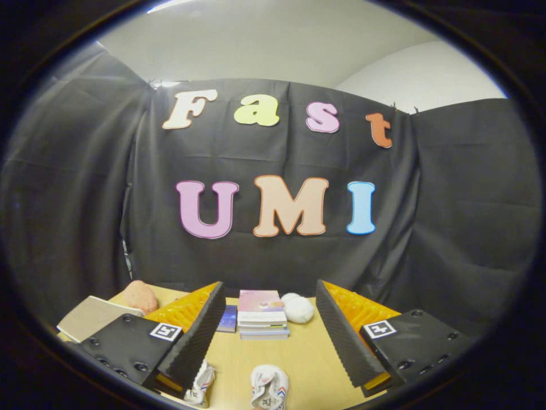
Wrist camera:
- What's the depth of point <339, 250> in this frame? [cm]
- 92.1 cm
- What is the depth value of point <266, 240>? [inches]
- 35.2 in
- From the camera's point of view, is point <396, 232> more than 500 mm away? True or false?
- True
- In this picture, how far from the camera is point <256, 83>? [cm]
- 90.1 cm
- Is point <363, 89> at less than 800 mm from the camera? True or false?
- False
